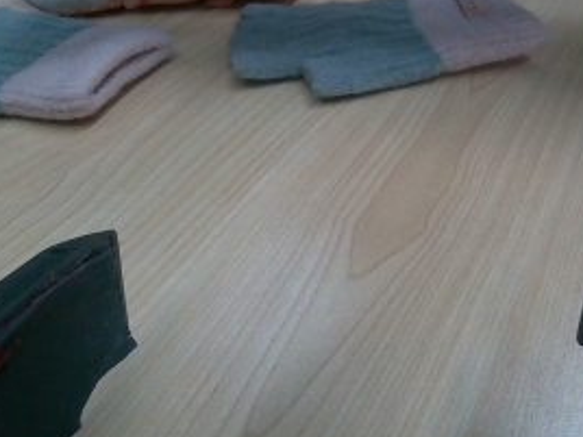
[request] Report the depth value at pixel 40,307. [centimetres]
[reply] About 6.8 cm.
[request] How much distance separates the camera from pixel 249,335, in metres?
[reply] Around 0.140 m.
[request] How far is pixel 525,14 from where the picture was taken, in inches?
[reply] Roughly 9.4 in.
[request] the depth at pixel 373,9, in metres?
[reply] The depth is 0.266 m.
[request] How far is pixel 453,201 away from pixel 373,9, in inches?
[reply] Straight line: 5.7 in.
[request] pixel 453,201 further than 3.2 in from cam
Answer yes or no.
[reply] yes
